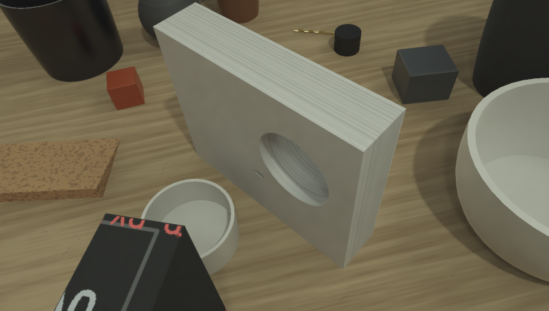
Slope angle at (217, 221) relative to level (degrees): 0
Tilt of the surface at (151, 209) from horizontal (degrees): 88
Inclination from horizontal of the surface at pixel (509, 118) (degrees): 80
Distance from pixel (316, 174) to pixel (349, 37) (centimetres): 19.8
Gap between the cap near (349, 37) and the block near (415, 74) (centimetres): 5.0
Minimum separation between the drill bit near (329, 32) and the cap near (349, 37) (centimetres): 0.8
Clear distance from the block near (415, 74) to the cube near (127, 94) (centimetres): 24.5
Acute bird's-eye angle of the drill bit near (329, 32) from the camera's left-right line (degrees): 12
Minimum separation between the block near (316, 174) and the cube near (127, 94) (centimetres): 9.1
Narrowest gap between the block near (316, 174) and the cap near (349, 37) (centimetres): 15.2
